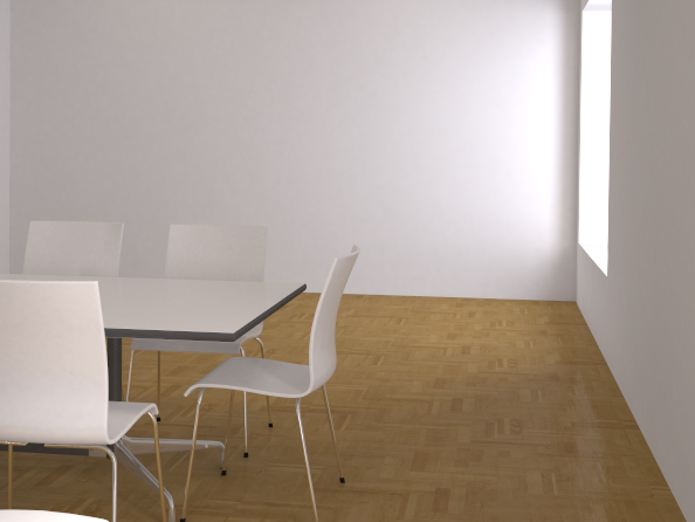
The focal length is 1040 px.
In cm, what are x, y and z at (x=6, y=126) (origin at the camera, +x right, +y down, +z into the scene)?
(-316, -124, 951)

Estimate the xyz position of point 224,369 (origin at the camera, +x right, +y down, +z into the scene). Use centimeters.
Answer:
(-45, 39, 385)

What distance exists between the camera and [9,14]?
31.0 ft

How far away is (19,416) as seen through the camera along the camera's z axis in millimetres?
2948

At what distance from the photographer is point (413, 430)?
16.0ft

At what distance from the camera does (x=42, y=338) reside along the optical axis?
289 cm

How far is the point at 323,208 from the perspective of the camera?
9228mm

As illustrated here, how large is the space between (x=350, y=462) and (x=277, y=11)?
5.67 meters

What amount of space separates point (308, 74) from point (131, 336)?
6160 millimetres

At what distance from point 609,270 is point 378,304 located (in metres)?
2.69

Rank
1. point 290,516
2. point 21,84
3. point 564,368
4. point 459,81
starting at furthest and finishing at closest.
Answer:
point 21,84, point 459,81, point 564,368, point 290,516

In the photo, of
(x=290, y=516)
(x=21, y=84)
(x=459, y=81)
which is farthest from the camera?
(x=21, y=84)

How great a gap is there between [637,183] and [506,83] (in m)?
3.99

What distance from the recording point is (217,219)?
30.8 ft

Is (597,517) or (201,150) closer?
(597,517)

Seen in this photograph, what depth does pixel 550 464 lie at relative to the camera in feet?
14.4

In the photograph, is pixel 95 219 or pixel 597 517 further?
pixel 95 219

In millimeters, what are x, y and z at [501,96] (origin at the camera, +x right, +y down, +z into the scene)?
(1331, -1421, 8899)

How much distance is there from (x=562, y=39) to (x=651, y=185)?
4484 mm

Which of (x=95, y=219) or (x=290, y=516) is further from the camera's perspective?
(x=95, y=219)

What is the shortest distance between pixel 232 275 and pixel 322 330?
1.30 m

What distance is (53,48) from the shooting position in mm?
9437

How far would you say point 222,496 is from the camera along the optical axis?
3.93 meters
